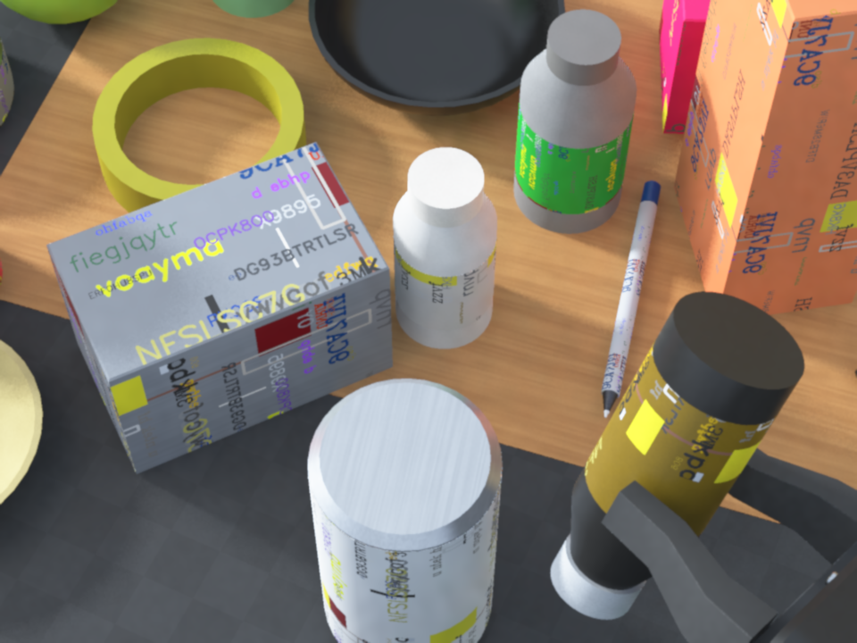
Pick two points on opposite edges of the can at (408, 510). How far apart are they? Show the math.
True size ≈ 6.3 cm
Edge pixels: (312, 510), (498, 510)
Size in the image = 498 − 312 = 186 px
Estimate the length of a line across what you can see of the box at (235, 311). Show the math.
True size ≈ 10.1 cm
Edge pixels: (186, 192), (278, 414)
Size in the image = √((278 − 186)² + (414 − 192)²) = 240 px
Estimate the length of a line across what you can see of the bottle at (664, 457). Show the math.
True size ≈ 11.9 cm
Edge pixels: (571, 605), (759, 308)
Size in the image = √((759 − 571)² + (605 − 308)²) = 352 px
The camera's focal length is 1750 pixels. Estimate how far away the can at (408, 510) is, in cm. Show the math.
Depth = focal length × true size / size in the image = 1750 × 6.3 / 186 = 59.3 cm
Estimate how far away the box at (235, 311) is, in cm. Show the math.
Depth = focal length × true size / size in the image = 1750 × 10.1 / 240 = 73.6 cm
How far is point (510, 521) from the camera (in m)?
0.714
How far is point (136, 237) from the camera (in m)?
0.695
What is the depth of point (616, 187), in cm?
77.8
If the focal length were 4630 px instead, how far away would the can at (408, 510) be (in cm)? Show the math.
Depth = focal length × true size / size in the image = 4630 × 6.3 / 186 = 156.8 cm
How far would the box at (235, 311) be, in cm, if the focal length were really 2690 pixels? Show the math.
Depth = focal length × true size / size in the image = 2690 × 10.1 / 240 = 113.2 cm
